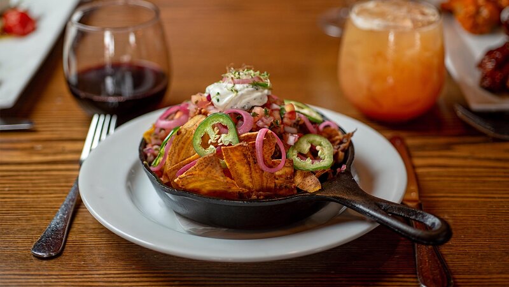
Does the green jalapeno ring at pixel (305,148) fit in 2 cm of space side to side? no
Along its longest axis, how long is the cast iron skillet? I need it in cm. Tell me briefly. 23.0 cm end to end.
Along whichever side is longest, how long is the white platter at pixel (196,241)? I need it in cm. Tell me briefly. It's about 26.3 cm long.
